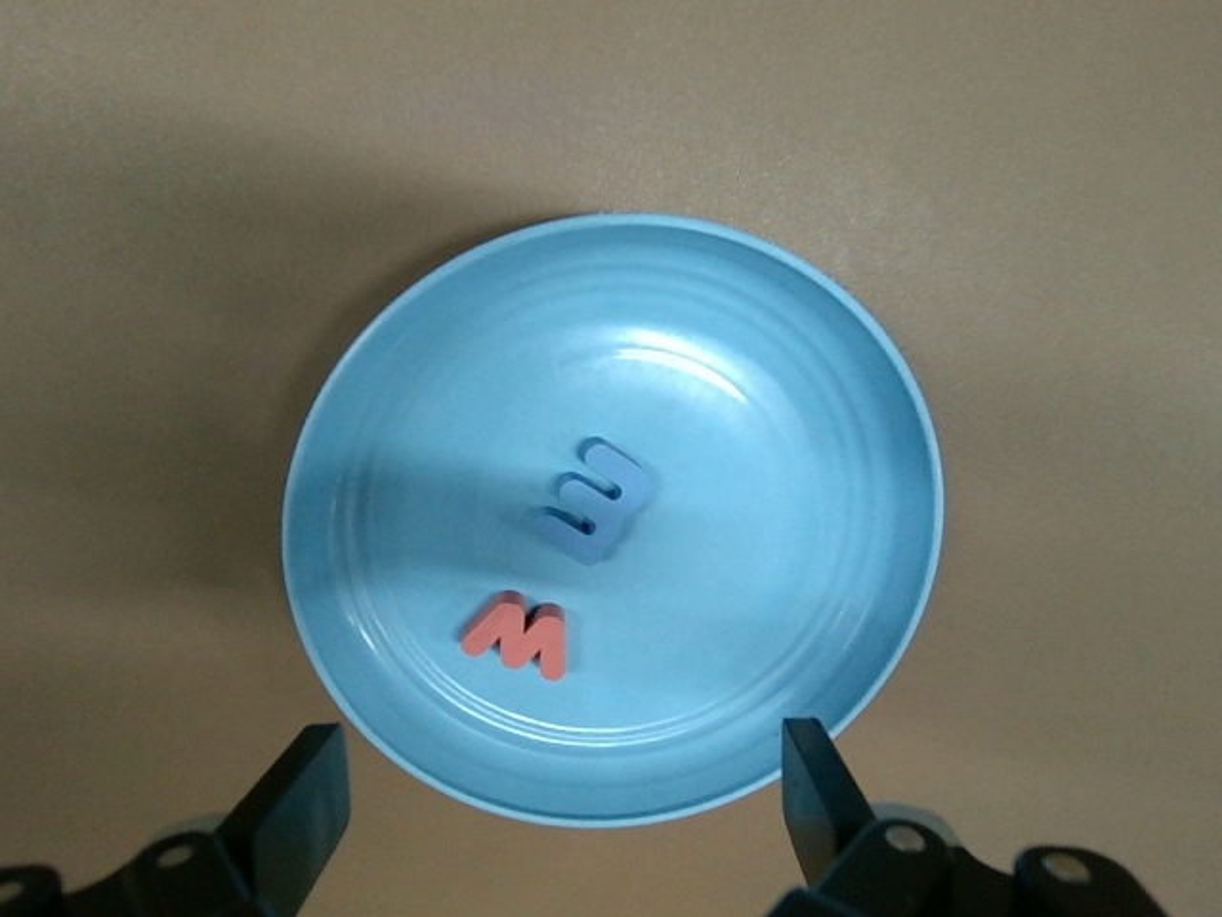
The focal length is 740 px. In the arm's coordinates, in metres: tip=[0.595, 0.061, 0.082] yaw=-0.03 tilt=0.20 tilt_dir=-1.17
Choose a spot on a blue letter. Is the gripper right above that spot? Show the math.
Blue letter: at (596, 501)
Going straight down, the gripper lands at: (557, 572)
Offset right in the image ≈ 0.012 m
Offset up in the image ≈ 0.026 m
Image right, in the arm's axes = (cos(yaw), sin(yaw)) = (cos(-0.03), sin(-0.03)) = (1.000, -0.030)
Image up, in the arm's axes = (-sin(yaw), cos(yaw)) = (0.030, 1.000)
Move = offset right * image right + offset up * image up = 0.012 * (1.000, -0.030) + 0.026 * (0.030, 1.000) = (0.013, 0.026) m
New position = tip + move = (0.595, 0.061) + (0.013, 0.026) = (0.608, 0.087) m
Length of the move = sqrt(0.013^2 + 0.026^2) = 0.029 m
Lined up (within 0.02 m)? 0.029 >= 0.02, so no
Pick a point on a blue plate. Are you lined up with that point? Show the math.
Blue plate: at (764, 423)
Going straight down, the gripper lands at: (557, 572)
Offset right in the image ≈ 0.067 m
Offset up in the image ≈ 0.047 m
Image right, in the arm's axes = (cos(yaw), sin(yaw)) = (cos(-0.03), sin(-0.03)) = (1.000, -0.030)
Image up, in the arm's axes = (-sin(yaw), cos(yaw)) = (0.030, 1.000)
Move = offset right * image right + offset up * image up = 0.067 * (1.000, -0.030) + 0.047 * (0.030, 1.000) = (0.068, 0.045) m
New position = tip + move = (0.595, 0.061) + (0.068, 0.045) = (0.663, 0.106) m
Length of the move = sqrt(0.068^2 + 0.045^2) = 0.082 m
Lined up (within 0.02 m)? 0.082 >= 0.02, so no
